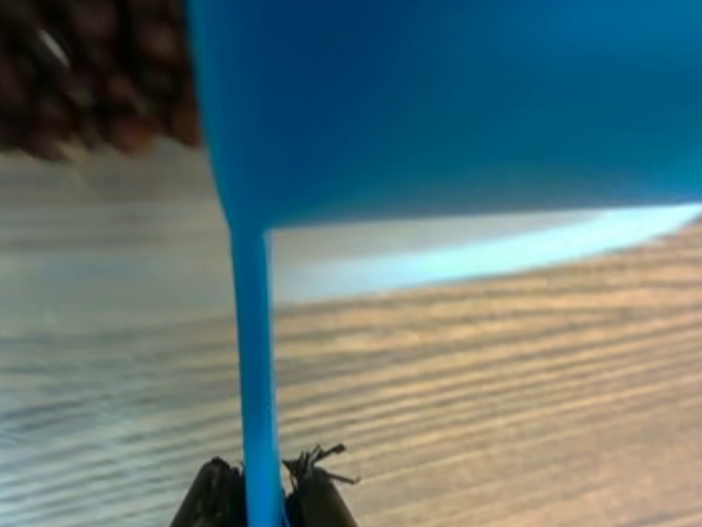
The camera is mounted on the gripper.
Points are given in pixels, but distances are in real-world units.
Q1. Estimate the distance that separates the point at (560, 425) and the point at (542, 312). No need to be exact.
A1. about 0.05 m

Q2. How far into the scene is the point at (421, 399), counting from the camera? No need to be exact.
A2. about 0.19 m

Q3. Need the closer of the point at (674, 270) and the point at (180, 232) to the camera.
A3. the point at (180, 232)

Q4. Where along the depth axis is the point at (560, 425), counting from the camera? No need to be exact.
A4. about 0.22 m

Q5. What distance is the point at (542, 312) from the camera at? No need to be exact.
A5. about 0.20 m

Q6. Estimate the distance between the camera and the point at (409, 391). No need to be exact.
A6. about 0.19 m

